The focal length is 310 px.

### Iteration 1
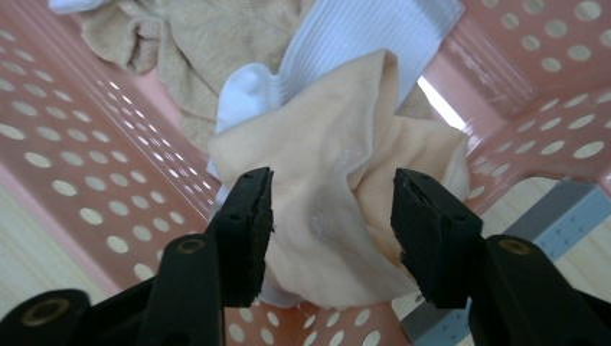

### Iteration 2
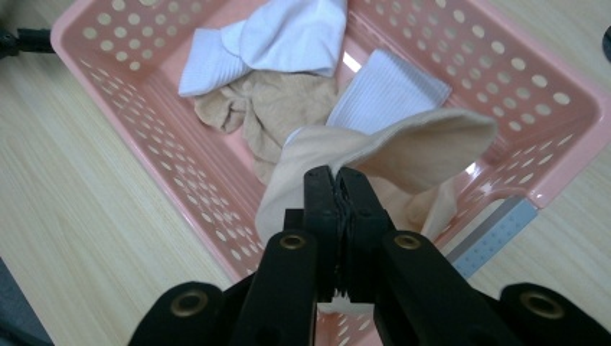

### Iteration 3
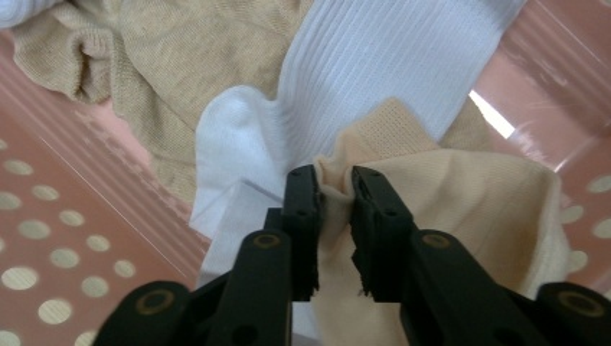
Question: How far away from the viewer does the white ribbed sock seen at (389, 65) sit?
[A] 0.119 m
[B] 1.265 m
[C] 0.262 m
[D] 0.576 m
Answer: A

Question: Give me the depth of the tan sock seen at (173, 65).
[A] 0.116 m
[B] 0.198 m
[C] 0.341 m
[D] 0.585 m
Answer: A

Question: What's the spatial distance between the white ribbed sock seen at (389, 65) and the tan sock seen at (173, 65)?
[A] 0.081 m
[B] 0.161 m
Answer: A

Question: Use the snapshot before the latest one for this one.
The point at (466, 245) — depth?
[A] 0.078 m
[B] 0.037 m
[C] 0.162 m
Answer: C

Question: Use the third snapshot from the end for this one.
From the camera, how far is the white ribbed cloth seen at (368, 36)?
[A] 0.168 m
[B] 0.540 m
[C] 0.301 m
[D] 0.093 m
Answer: A

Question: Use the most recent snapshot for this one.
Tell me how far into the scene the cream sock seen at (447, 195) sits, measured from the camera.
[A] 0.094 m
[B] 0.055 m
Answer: A

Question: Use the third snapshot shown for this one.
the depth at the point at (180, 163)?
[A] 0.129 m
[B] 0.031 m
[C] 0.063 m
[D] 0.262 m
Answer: A

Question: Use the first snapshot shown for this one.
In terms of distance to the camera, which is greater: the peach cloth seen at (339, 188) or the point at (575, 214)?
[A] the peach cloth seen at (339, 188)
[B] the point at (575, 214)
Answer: A

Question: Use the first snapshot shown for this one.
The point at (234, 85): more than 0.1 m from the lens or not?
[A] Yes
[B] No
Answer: A

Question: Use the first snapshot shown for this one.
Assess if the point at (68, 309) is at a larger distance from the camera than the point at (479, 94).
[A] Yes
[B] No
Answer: B

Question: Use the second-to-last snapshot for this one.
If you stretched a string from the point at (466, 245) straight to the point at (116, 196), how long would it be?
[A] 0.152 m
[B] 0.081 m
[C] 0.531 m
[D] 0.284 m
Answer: D

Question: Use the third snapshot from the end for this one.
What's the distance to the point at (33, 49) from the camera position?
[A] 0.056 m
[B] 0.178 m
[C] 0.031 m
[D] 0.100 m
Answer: B

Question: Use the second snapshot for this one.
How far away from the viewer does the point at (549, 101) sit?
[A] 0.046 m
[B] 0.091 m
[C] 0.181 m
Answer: C

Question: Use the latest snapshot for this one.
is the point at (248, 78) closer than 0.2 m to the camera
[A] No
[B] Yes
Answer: B

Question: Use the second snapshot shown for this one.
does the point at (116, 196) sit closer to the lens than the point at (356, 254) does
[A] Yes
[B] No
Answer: B

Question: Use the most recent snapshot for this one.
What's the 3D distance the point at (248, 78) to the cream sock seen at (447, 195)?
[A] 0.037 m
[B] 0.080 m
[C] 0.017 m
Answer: B

